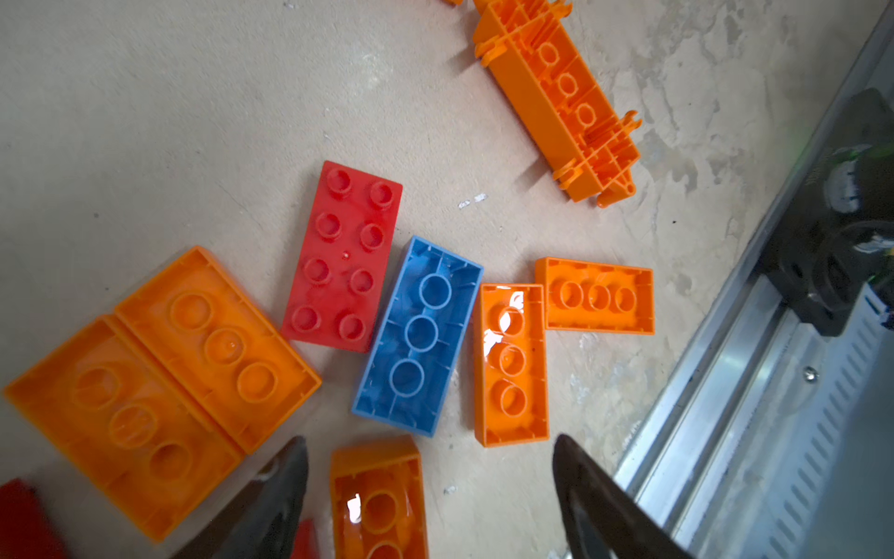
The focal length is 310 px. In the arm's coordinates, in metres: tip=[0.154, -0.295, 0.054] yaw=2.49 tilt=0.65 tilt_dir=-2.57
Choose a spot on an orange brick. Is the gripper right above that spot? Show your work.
Orange brick: at (377, 499)
Where the gripper would land: (412, 427)
Error right in the picture: about -0.012 m
Error up in the picture: about -0.024 m
Picture right, in the arm's axes = (cos(yaw), sin(yaw)) = (cos(2.49), sin(2.49)) = (-0.795, 0.606)
Picture up, in the arm's axes = (-sin(yaw), cos(yaw)) = (-0.606, -0.795)
Move = error right * picture right + error up * picture up = -0.012 * (-0.795, 0.606) + (-0.024) * (-0.606, -0.795) = (0.024, 0.012) m
Target = tip + move = (0.154, -0.295) + (0.024, 0.012) = (0.178, -0.283) m
Distance to move = sqrt(0.024^2 + 0.012^2) = 0.027 m
Lined up (within 0.02 m)? 0.027 >= 0.02, so no
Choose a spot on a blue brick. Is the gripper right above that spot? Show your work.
Blue brick: at (418, 337)
Where the gripper would land: (412, 427)
Error right in the picture: about 0.003 m
Error up in the picture: about 0.030 m
Picture right, in the arm's axes = (cos(yaw), sin(yaw)) = (cos(2.49), sin(2.49)) = (-0.795, 0.606)
Picture up, in the arm's axes = (-sin(yaw), cos(yaw)) = (-0.606, -0.795)
Move = error right * picture right + error up * picture up = 0.003 * (-0.795, 0.606) + 0.030 * (-0.606, -0.795) = (-0.021, -0.022) m
Target = tip + move = (0.154, -0.295) + (-0.021, -0.022) = (0.133, -0.317) m
Distance to move = sqrt((-0.021)^2 + (-0.022)^2) = 0.030 m
Lined up (within 0.02 m)? 0.030 >= 0.02, so no
